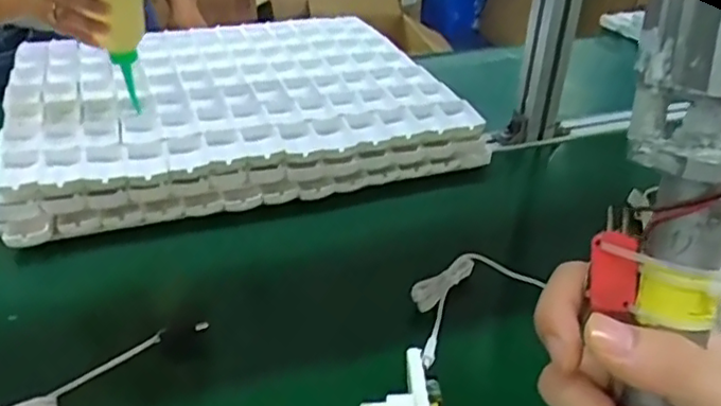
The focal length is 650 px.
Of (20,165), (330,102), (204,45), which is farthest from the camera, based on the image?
(204,45)

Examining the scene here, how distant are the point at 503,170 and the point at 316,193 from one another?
26.3cm

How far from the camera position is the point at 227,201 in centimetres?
66.8

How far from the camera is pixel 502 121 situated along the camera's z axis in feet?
2.91

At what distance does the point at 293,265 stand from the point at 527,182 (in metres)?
0.36

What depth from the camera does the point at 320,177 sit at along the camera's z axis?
2.341 feet

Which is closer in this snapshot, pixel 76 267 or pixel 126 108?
pixel 76 267

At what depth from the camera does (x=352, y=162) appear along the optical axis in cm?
70.3

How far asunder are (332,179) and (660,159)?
519 millimetres

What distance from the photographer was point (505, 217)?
0.81 metres

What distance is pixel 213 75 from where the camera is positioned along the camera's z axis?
34.55 inches

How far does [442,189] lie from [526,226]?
5.00 inches

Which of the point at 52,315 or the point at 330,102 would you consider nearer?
the point at 52,315

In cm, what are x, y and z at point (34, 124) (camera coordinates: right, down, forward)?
(-36.2, -8.7, 72.2)

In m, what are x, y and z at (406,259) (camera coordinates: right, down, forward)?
(0.051, 0.063, 0.729)

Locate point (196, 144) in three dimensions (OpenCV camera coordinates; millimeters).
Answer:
(-174, -62, 690)

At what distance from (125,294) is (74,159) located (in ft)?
0.54

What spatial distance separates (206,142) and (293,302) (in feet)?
0.66

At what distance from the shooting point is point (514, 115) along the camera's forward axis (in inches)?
33.65

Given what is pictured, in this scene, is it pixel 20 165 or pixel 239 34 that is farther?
pixel 239 34

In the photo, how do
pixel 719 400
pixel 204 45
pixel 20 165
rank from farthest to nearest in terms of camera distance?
pixel 204 45 > pixel 20 165 > pixel 719 400

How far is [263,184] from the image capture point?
0.68 m

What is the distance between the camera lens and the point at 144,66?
903 mm
